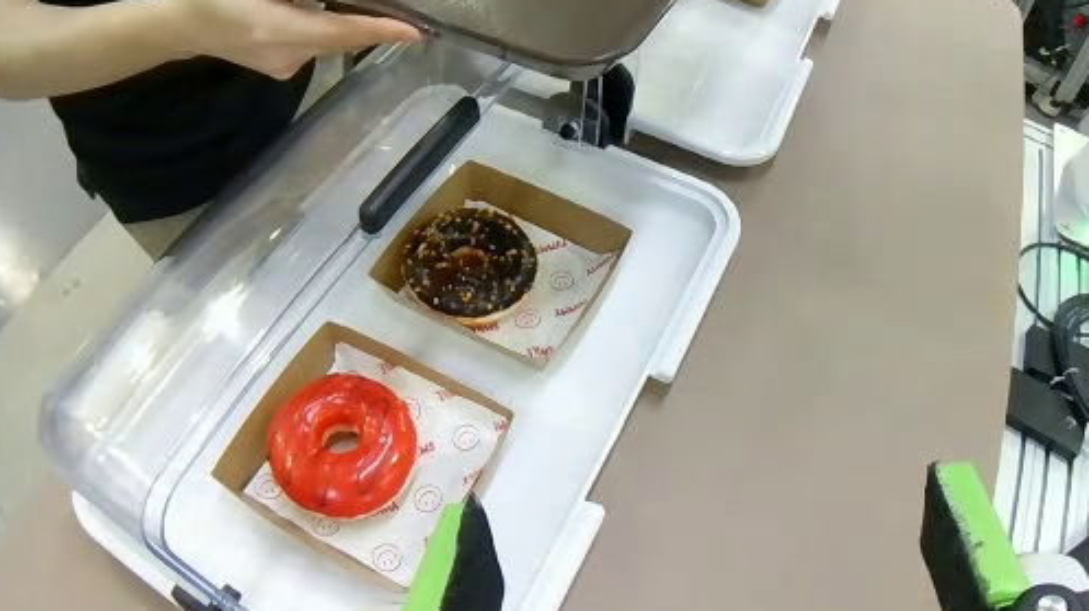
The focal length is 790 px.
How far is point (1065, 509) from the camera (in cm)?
66.9
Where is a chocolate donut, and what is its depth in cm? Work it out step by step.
Pixel: (465, 263)
Opposite edges: (403, 283), (528, 242)
Apparent size = sqrt((528 - 403)^2 + (283 - 242)^2) = 132 px
Actual size ≈ 9.2 cm
Distance = focal length * actual size / apparent size = 790 * 9.2 / 132 = 55.1 cm
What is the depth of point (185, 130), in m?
0.624
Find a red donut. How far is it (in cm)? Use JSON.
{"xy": [342, 441], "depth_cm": 44.7}
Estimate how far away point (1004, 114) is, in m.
0.792
